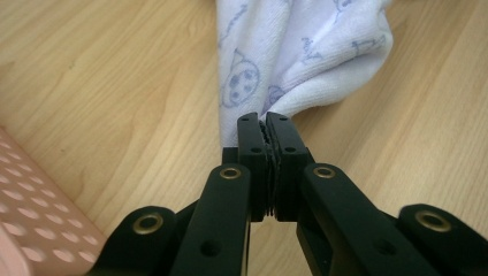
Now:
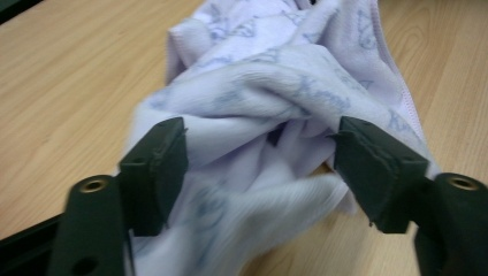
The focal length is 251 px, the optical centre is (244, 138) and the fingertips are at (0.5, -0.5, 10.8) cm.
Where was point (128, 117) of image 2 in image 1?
[149, 43]
